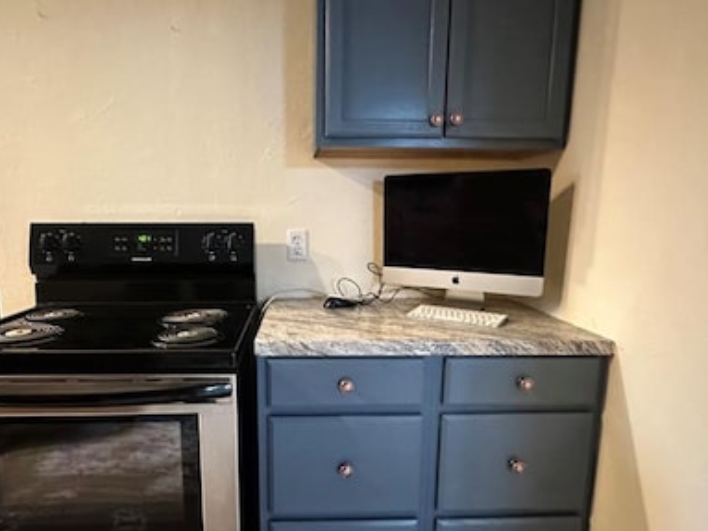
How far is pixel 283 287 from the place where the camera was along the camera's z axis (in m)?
1.89

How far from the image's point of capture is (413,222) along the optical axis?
5.67 ft

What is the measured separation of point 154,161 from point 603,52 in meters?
1.45

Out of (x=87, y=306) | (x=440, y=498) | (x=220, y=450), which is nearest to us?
(x=220, y=450)

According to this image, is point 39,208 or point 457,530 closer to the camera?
point 457,530

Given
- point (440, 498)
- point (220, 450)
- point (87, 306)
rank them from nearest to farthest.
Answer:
point (220, 450)
point (440, 498)
point (87, 306)

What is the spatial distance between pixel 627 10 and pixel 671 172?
48 cm

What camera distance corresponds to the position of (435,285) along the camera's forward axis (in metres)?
1.70

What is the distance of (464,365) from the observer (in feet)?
4.46

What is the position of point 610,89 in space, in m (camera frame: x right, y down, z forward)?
(0.68, -0.47, 1.45)

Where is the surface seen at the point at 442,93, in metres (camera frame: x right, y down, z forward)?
(0.26, -0.51, 1.58)

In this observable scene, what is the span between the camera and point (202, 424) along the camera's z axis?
1170 millimetres

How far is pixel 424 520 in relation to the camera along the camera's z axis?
1.41m

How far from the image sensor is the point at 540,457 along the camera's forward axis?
56.0 inches

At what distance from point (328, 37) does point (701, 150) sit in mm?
995

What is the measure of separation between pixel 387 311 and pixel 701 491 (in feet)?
3.00

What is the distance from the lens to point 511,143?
1624 mm

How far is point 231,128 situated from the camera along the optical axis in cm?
181

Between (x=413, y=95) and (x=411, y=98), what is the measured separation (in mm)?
12

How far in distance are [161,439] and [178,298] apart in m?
0.67

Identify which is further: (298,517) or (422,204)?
(422,204)

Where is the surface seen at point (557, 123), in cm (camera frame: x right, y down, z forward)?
(61, -43, 162)

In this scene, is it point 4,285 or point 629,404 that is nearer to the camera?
point 629,404
